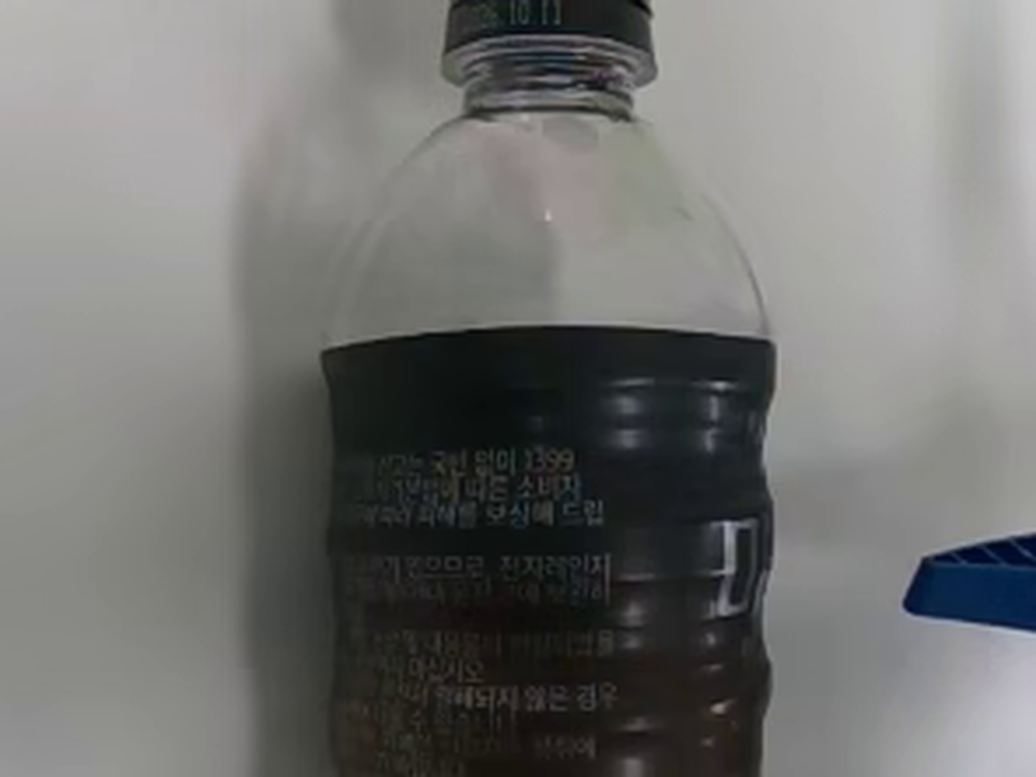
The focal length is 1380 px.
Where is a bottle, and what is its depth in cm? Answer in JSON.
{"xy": [554, 530], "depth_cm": 18.2}
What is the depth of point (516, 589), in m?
0.184
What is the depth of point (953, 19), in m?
0.359
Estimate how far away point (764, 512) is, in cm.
20.4
